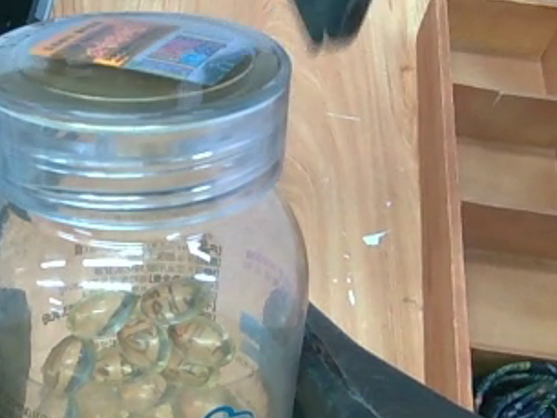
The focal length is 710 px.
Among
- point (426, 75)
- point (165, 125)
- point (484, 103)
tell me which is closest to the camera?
point (165, 125)

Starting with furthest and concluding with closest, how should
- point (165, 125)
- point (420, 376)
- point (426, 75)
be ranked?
point (426, 75)
point (420, 376)
point (165, 125)

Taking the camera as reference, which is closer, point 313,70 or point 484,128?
point 484,128

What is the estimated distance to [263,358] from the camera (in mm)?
95

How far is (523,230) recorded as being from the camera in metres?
0.42

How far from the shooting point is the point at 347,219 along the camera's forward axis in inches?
17.26

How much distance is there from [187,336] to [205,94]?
0.03 m

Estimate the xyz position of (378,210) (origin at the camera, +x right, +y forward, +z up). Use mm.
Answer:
(60, 445, -1)

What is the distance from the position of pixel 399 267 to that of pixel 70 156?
1.199 ft

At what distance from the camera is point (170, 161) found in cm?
7.5

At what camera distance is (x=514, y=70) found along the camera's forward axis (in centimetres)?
52.0

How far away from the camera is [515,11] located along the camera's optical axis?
1.629 ft

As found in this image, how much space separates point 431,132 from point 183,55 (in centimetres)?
38.4

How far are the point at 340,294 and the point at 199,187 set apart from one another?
338 mm

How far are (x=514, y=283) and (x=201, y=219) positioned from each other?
373 mm

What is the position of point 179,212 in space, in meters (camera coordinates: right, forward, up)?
(-0.011, 0.080, 0.000)

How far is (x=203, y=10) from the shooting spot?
1.710ft

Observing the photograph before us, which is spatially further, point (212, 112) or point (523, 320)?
point (523, 320)

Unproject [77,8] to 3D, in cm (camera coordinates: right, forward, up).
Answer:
(-14.7, 50.7, 14.8)

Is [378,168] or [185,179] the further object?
[378,168]

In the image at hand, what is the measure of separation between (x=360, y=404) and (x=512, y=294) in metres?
0.36

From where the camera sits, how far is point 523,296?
42.2 centimetres

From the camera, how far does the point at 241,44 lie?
0.292ft
